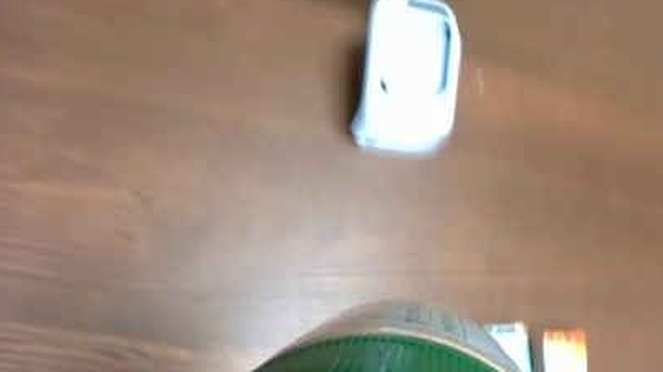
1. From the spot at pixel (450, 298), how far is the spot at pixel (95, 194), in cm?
34.4cm
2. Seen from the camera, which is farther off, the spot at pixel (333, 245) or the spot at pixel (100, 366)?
The spot at pixel (333, 245)
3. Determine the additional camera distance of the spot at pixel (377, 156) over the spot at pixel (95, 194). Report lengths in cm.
8.6cm
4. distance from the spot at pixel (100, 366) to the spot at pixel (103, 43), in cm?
28.5cm
